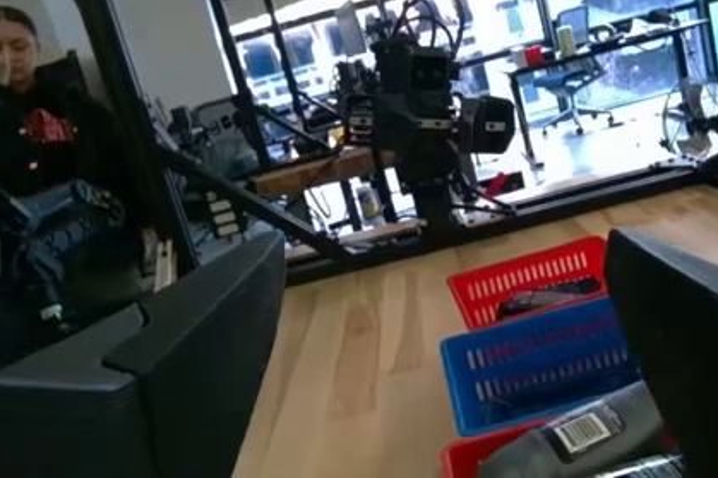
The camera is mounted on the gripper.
[request] How far away is the red basket located at x=569, y=262 from the hand's fingertips (centimetres)? Format: JSON
[reply] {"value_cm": 44.6}
[request] How far is the blue basket located at x=532, y=365 laterally from where the fingertips are (centimetres)? Format: JSON Count right as positive.
[reply] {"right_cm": 8.3}
[request] What is the depth value of the blue basket located at x=532, y=365 (centimetres)? Format: JSON
[reply] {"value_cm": 41.4}
